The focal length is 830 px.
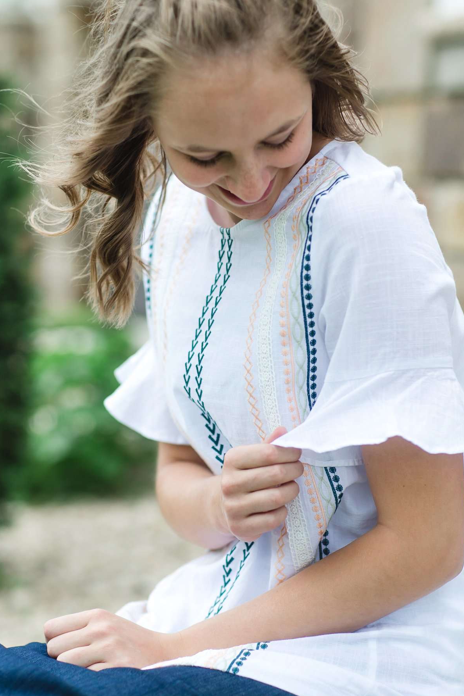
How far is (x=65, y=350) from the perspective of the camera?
532cm

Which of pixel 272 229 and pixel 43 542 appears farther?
pixel 43 542

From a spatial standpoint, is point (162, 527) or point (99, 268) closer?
point (99, 268)

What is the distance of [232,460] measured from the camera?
1146 millimetres

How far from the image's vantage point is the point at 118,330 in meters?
5.62

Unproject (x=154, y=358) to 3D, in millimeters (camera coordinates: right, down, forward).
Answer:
(-149, 20, 1595)

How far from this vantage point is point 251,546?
129cm

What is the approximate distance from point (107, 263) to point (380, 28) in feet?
9.66

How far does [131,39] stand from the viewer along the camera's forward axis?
1142mm

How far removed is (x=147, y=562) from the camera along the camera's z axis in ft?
13.1

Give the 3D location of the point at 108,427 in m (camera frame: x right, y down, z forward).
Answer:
(-0.75, 0.48, 5.04)

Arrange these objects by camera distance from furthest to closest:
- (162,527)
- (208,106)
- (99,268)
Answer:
(162,527) > (99,268) > (208,106)

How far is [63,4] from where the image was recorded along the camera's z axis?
33.4 ft

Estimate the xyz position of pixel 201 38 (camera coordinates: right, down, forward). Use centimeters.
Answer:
(-4, -38, 103)

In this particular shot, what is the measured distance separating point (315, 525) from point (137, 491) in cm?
407

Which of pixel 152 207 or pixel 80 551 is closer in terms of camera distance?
pixel 152 207

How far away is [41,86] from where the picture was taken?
33.8 feet

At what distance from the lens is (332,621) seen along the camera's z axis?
1118 millimetres

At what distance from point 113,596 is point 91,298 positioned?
2.35 m

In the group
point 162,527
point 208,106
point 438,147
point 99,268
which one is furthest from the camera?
point 162,527

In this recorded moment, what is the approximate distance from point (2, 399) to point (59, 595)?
0.89 m

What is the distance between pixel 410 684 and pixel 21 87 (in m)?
3.84

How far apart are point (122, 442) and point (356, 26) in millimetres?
2736
